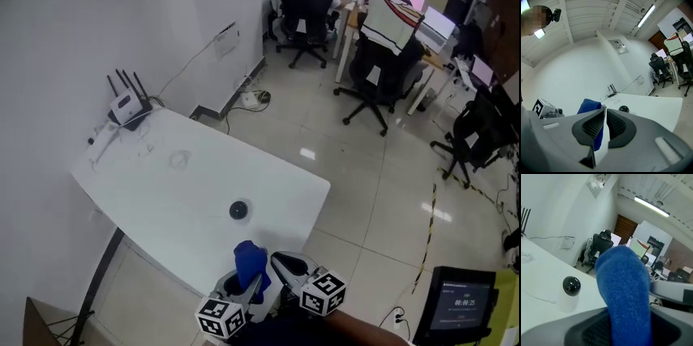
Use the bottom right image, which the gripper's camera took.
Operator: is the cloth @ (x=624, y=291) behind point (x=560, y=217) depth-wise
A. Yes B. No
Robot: B
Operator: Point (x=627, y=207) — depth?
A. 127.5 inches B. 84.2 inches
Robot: A
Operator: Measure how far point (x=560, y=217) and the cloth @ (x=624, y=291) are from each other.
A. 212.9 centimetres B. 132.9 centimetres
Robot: B
